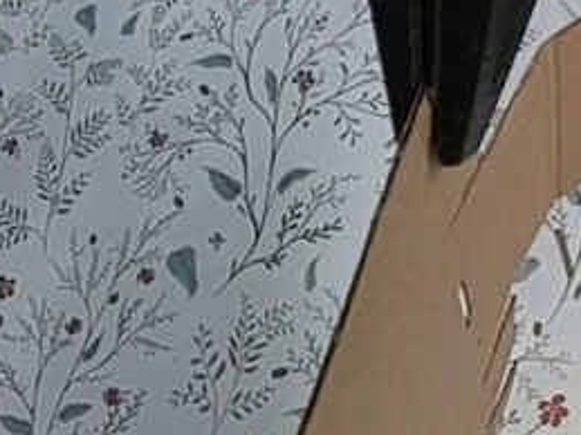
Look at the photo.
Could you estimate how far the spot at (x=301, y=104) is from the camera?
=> ~502 mm.
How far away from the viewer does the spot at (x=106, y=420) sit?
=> ~438 mm.
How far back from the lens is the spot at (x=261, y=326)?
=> ~448 mm.
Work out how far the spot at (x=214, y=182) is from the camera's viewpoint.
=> ~489 mm.
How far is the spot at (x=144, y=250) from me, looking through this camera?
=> ~478 mm.
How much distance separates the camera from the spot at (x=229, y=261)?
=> ~467 mm.
